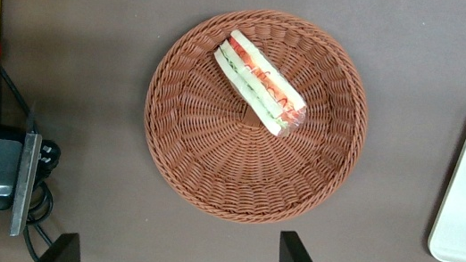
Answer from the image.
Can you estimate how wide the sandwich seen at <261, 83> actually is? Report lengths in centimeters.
About 5.2 cm
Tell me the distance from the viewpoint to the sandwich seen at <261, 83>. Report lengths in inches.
About 15.9 in
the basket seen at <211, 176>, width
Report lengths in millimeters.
About 295 mm
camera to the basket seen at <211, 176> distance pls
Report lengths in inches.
About 20.5 in
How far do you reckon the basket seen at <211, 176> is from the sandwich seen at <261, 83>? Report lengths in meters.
About 0.190 m
